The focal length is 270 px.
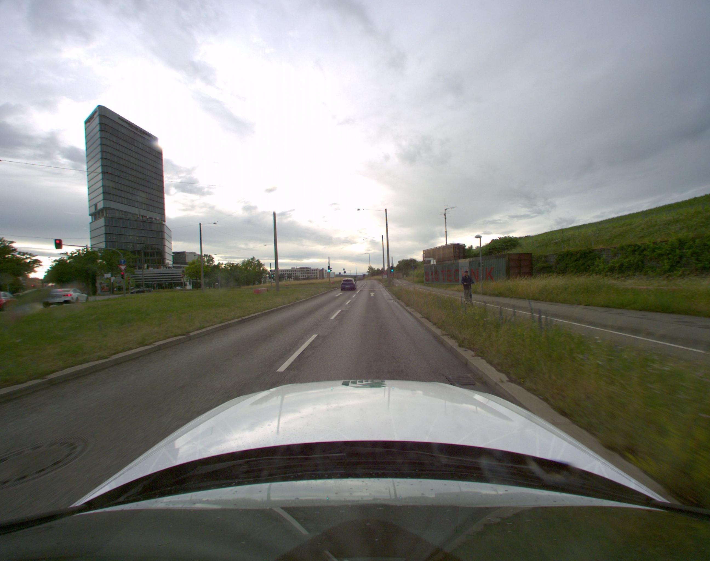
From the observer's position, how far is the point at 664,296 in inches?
360

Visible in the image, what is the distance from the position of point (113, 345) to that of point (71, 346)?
2.03ft

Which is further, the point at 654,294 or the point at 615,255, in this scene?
the point at 615,255

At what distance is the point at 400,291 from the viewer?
69.2 ft

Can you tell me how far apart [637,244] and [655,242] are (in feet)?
3.08

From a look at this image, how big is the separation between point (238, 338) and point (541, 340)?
6.70 meters

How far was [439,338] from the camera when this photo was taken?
6.50 m

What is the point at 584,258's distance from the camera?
21731 mm

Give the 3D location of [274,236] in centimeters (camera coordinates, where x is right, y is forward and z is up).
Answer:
(-974, 3014, 476)

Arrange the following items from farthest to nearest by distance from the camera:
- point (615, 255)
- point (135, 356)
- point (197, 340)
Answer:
point (615, 255) > point (197, 340) > point (135, 356)

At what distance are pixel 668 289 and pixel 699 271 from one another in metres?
8.06

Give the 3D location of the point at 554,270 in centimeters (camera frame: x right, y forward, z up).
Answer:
(1784, 2444, 73)

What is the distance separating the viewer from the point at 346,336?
716cm

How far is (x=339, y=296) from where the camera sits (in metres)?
22.0

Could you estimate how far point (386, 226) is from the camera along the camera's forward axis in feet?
135

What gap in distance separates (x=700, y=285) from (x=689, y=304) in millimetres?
2519

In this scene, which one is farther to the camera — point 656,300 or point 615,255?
point 615,255

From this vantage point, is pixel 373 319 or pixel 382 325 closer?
pixel 382 325

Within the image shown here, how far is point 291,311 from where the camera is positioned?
12.8 meters

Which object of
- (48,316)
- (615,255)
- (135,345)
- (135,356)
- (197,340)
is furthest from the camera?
(615,255)

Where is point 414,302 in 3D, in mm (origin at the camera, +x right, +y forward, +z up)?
(2877, 13946, -1239)

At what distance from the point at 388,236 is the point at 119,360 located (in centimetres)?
3838

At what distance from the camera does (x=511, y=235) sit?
35.6 metres
